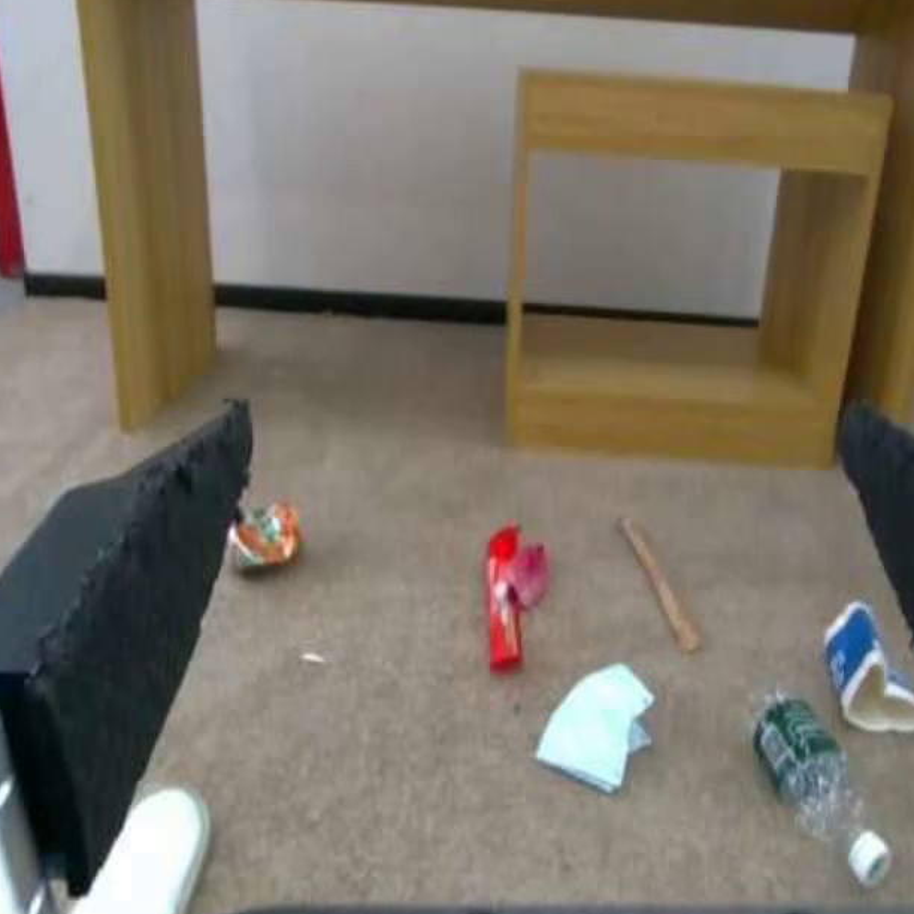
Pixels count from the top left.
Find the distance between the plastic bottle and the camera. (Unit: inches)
26.4

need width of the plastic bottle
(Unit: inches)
2.2

